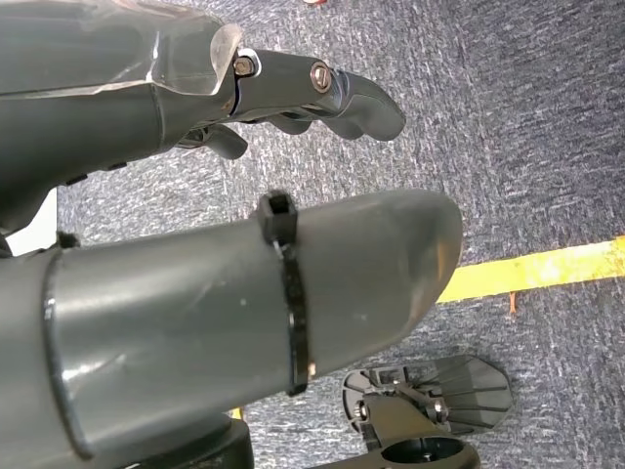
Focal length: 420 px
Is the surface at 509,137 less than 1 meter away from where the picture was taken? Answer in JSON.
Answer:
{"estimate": true}
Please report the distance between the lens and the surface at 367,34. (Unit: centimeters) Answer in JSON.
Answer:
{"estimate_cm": 73}
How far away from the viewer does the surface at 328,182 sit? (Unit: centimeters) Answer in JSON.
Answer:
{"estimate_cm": 73}
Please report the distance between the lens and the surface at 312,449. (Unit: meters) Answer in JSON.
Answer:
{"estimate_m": 0.69}
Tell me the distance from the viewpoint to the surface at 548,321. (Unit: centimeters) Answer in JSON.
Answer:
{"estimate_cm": 55}
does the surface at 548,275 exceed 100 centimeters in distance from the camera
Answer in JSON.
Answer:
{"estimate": false}
